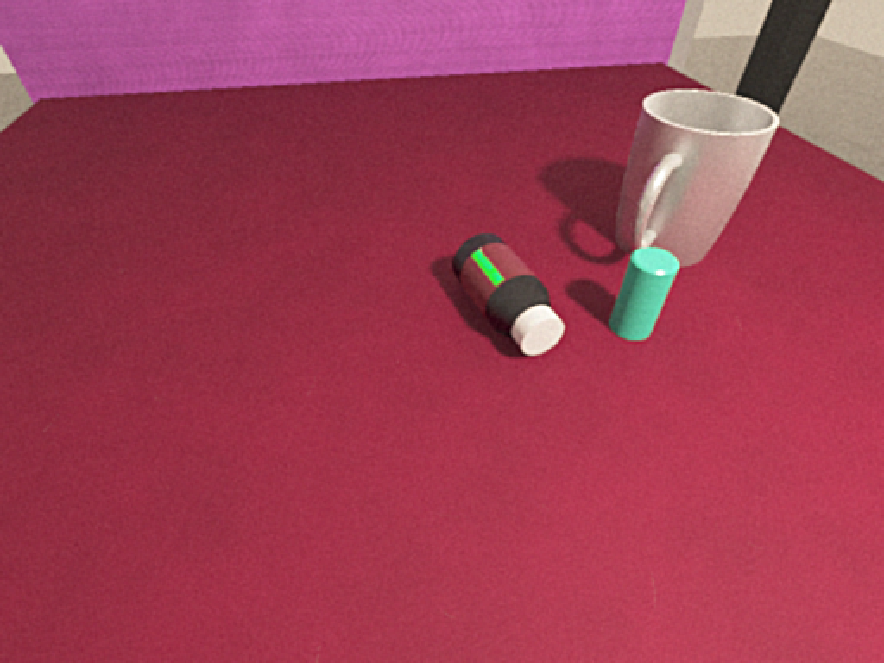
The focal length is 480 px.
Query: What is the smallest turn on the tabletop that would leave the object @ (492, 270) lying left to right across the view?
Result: approx. 67°
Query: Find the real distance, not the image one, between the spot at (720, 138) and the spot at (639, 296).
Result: approx. 11.9 centimetres
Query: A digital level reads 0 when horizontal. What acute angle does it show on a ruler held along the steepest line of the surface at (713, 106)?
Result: approx. 90°
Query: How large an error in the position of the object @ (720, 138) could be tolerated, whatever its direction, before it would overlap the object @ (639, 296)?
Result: approx. 2.9 centimetres
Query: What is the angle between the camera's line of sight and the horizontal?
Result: approx. 44°
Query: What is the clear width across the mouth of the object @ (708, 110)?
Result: approx. 8.5 centimetres
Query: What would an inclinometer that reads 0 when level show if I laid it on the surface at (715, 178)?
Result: approx. 89°
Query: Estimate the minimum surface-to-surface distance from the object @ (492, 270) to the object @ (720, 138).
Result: approx. 7.8 centimetres
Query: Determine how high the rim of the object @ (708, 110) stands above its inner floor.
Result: approx. 10.7 centimetres
